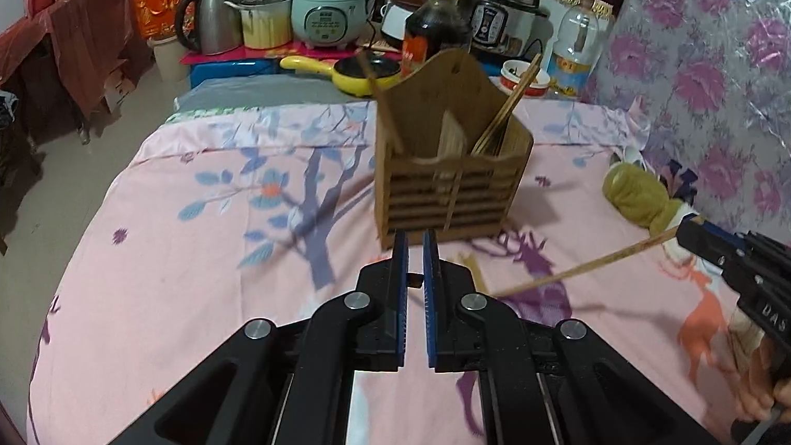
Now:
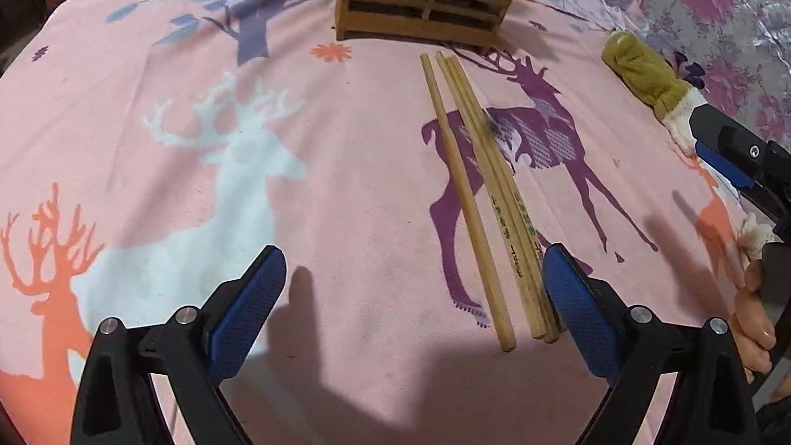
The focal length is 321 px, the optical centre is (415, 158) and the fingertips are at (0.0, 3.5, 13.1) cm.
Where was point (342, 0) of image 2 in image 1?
[383, 225]
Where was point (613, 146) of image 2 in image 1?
[600, 296]
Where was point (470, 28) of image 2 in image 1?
[483, 225]
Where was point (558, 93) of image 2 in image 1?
[554, 265]
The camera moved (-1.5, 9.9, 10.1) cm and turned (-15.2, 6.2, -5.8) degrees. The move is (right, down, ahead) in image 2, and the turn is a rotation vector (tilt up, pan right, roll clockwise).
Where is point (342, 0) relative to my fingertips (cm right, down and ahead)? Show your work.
In image 1: (383, 225)
Lens distortion: too large to triangulate
Depth by eye ≈ 21.4 cm
Right of the camera ≈ -5.4 cm
Down from the camera ≈ -11.8 cm
Offset = (right, down, depth) − fingertips = (-5.4, -11.8, 21.4) − (0.0, 3.5, 13.1) = (-5.4, -15.3, 8.3) cm
Between the fingers? no
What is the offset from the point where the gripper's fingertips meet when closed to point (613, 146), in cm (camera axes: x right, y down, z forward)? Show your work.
In image 1: (600, 296)
Lens distortion: too large to triangulate
Depth by eye ≈ 24.4 cm
Right of the camera ≈ 17.5 cm
Down from the camera ≈ -1.0 cm
Offset = (right, down, depth) − fingertips = (17.5, -1.0, 24.4) − (0.0, 3.5, 13.1) = (17.5, -4.5, 11.3) cm
Between the fingers? no
